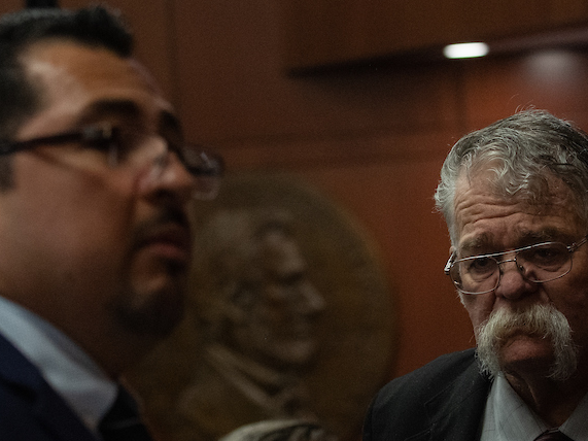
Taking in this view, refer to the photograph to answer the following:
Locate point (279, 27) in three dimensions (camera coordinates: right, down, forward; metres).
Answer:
(-0.07, -0.96, 6.13)

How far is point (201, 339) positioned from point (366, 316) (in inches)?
34.0

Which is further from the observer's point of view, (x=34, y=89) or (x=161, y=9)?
(x=161, y=9)

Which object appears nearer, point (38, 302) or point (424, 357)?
point (38, 302)

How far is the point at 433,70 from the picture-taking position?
5870 mm

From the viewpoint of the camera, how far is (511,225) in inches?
79.6

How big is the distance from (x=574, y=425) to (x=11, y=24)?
3.61 feet

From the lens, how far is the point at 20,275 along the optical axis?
152cm

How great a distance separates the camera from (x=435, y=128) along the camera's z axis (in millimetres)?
5849

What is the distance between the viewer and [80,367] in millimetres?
1538

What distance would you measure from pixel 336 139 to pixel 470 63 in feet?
2.48

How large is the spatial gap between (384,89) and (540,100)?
0.80m

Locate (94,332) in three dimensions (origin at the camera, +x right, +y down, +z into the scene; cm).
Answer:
(-25, 14, 153)

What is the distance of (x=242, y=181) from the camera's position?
20.1 feet

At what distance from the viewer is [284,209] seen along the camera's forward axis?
6044mm

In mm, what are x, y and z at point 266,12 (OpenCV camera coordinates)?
(-137, -1034, 6160)

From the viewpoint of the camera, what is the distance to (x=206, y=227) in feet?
20.0

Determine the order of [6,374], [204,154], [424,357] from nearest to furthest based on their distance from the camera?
1. [6,374]
2. [204,154]
3. [424,357]

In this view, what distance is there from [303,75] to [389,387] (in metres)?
3.91

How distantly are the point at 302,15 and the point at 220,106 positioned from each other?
0.63 meters

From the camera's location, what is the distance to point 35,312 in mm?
1527

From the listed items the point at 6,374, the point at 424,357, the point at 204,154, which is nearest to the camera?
the point at 6,374

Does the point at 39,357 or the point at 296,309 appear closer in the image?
the point at 39,357
